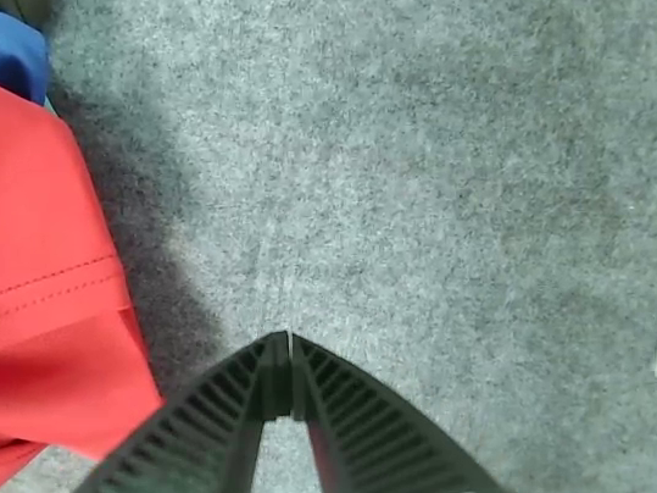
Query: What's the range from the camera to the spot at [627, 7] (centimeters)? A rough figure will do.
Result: The depth is 21 cm.
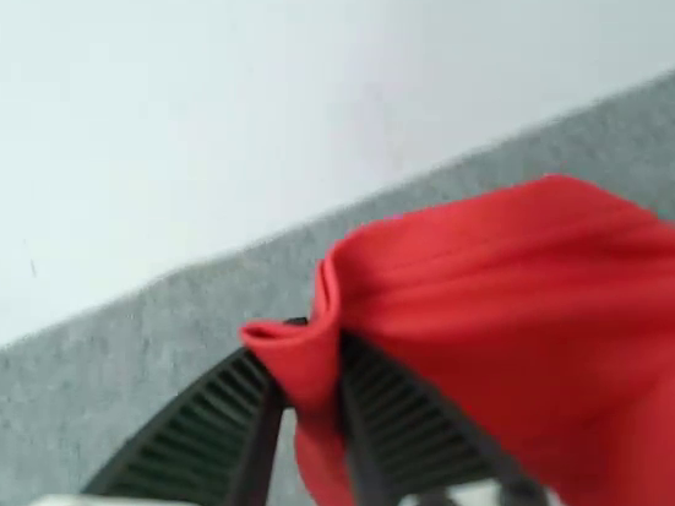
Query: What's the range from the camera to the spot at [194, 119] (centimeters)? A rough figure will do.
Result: The depth is 29 cm.
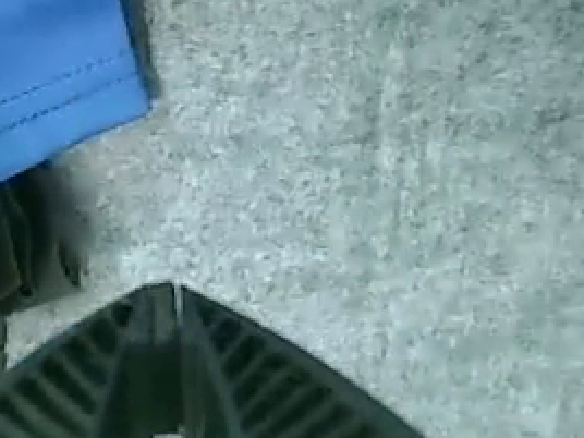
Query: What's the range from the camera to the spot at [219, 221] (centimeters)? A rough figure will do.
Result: The depth is 25 cm.
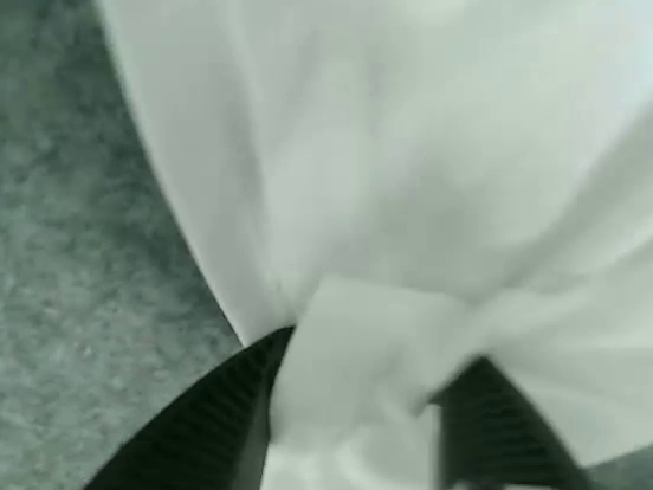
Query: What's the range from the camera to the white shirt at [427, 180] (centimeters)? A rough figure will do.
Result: The depth is 11 cm.
